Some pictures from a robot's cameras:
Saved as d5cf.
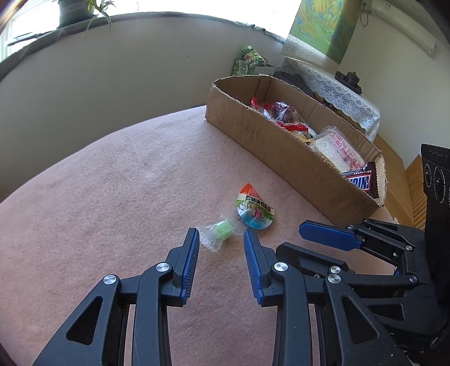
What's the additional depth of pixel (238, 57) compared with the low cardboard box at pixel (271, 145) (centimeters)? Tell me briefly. Just about 51.1 centimetres.
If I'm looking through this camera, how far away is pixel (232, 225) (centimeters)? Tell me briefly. Its depth is about 15.8 centimetres.
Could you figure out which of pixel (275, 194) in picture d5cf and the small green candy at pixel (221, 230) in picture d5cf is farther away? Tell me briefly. I think pixel (275, 194) in picture d5cf.
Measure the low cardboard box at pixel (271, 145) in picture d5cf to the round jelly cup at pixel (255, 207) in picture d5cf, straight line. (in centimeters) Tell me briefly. Around 7.8 centimetres.
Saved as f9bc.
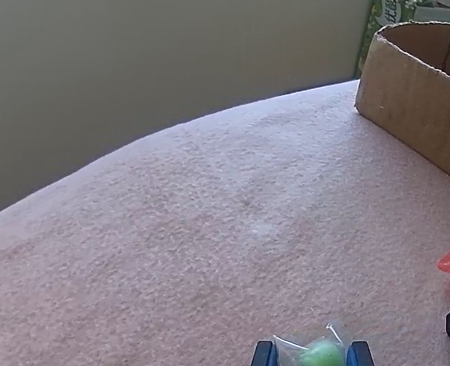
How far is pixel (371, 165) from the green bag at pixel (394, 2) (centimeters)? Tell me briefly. The distance is about 69.8 centimetres.
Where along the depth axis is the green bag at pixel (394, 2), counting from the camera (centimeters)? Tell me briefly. It's 69.9 centimetres away.
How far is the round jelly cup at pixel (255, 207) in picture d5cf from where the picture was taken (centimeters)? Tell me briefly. Approximately 15.7 centimetres.
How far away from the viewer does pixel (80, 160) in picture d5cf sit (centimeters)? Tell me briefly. That's 16.5 centimetres.
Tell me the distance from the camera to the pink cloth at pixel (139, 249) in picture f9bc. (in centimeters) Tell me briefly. Estimated at 16.1 centimetres.
